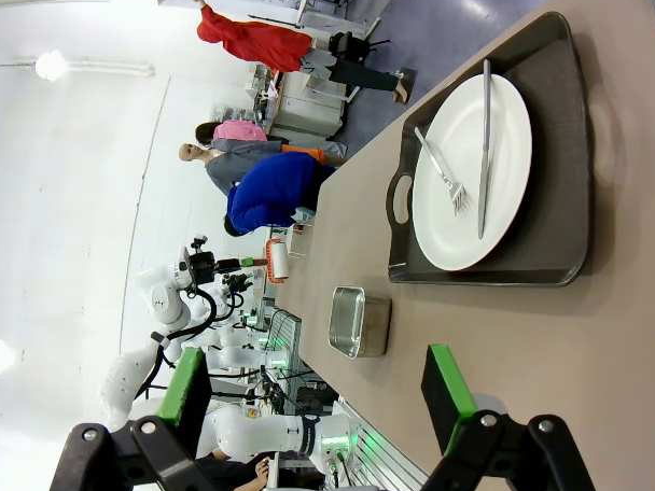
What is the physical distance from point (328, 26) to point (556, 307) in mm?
3987

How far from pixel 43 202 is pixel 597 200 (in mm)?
4911

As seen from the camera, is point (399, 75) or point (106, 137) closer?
point (399, 75)

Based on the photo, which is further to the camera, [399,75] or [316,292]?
[399,75]

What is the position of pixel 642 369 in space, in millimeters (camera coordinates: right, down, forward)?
(243, 94, 219)

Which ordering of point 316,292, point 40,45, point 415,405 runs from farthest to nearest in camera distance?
point 40,45 > point 316,292 > point 415,405

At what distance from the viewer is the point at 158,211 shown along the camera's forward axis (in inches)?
163.10

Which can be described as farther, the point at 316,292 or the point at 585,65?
the point at 316,292

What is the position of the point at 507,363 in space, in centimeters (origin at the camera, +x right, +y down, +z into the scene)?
(19.3, 12.5, 37.5)

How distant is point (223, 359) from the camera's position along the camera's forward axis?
2196mm

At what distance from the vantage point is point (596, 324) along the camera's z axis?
10.87 inches

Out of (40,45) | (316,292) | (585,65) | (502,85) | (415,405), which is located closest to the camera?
(585,65)

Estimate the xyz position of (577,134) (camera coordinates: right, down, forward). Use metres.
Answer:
(0.242, -0.108, 0.313)

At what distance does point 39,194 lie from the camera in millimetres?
3654

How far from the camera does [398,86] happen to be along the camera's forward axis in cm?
276.1

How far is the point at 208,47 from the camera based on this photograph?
4.087 meters

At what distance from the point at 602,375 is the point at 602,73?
282 millimetres

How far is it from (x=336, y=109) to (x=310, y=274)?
364.5 cm

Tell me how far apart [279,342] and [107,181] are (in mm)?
2912

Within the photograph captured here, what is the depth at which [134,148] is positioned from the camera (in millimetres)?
4026

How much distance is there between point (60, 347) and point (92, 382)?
567mm

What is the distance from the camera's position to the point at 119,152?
3.969 meters

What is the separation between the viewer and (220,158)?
3181 mm
